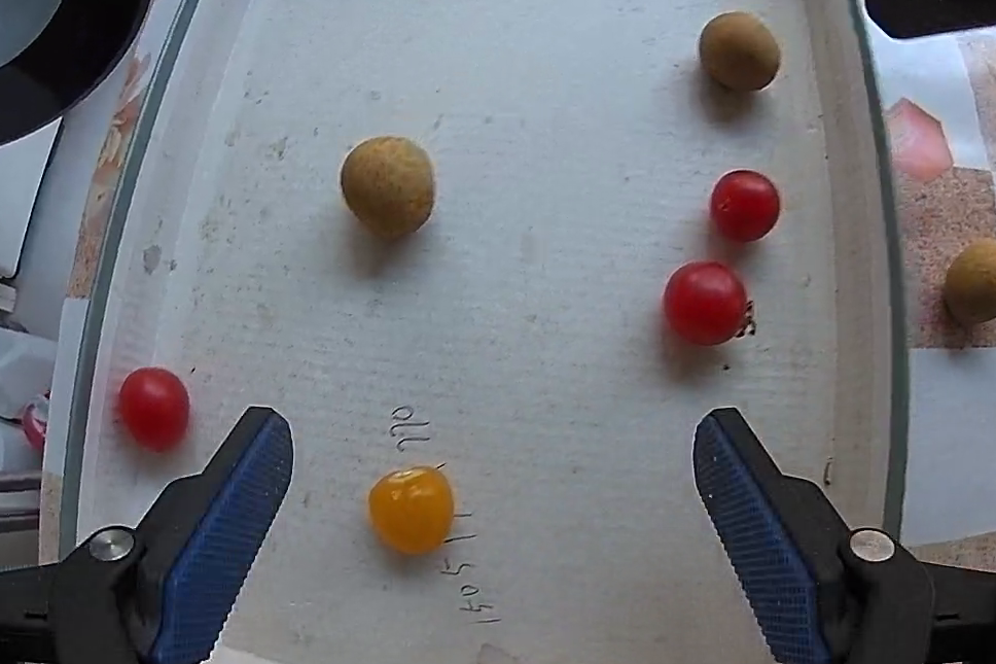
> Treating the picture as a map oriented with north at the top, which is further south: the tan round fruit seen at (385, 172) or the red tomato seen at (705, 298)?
the red tomato
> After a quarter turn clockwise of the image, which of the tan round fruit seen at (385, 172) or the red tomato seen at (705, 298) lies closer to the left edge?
the red tomato
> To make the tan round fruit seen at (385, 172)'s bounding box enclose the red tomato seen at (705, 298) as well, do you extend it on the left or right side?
right
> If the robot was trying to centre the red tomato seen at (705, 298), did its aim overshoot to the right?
no
